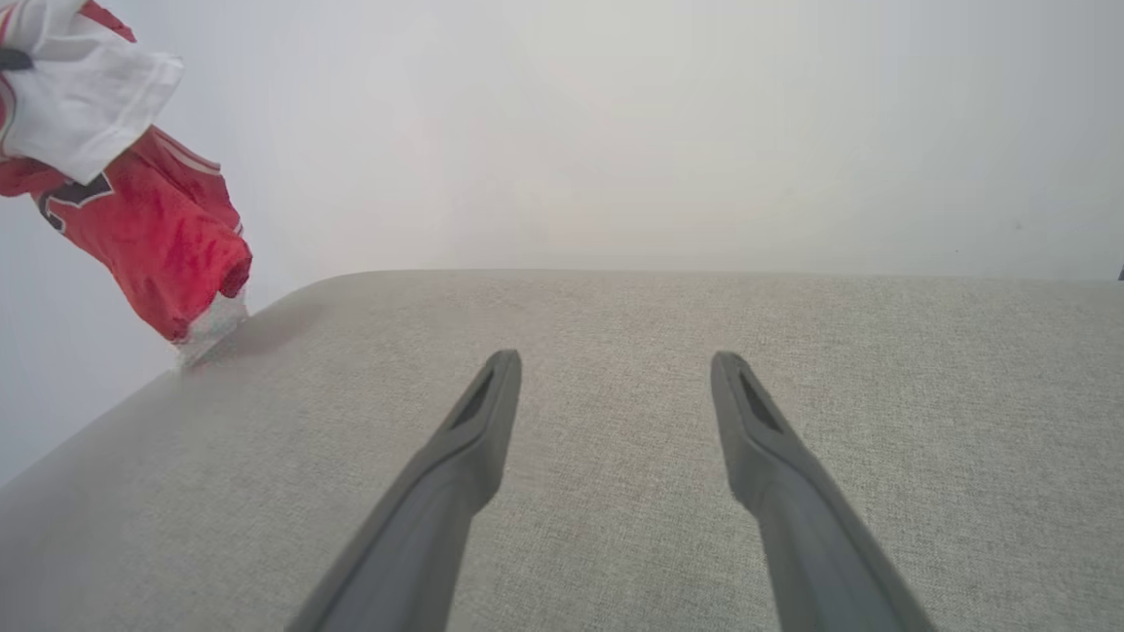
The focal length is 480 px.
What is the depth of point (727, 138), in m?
0.528
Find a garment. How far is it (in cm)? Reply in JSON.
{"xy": [149, 216], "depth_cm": 36.4}
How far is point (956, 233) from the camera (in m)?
0.506
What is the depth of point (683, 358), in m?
0.316
